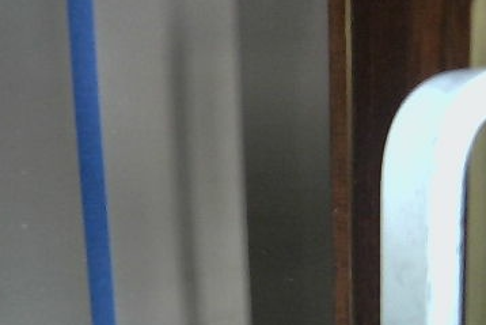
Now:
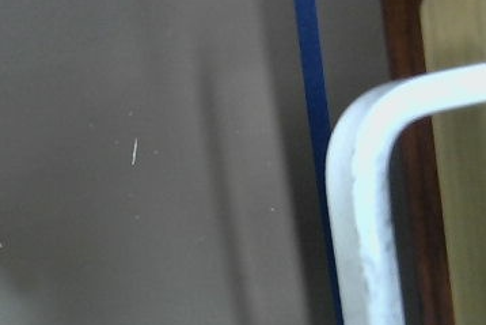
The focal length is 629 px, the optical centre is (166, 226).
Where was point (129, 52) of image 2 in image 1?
out of view
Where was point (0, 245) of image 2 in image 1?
out of view
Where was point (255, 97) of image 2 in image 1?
[10, 90]
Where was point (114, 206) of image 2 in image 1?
out of view
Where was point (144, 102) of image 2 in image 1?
out of view
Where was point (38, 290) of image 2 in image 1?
out of view
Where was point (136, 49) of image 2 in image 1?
out of view
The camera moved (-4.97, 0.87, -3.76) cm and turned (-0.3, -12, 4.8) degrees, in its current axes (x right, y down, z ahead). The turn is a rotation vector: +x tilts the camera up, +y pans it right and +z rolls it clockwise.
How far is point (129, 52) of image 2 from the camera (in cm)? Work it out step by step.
Match in image 1: out of view, so can't triangulate
Depth by eye ≈ 25.3 cm
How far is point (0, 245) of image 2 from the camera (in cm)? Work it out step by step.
Match in image 1: out of view, so can't triangulate
Depth by eye ≈ 24.9 cm
